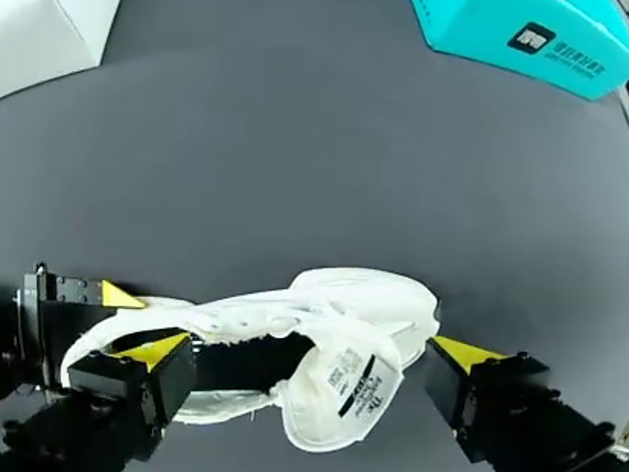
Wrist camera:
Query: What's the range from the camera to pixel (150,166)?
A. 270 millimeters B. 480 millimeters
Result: A
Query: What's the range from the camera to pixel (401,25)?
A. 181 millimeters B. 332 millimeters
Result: B
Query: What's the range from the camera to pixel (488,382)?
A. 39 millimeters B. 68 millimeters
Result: B
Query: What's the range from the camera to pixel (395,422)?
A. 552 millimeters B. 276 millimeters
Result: B
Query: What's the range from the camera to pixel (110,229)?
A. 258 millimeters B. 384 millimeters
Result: A
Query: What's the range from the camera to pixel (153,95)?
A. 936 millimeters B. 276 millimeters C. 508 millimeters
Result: B
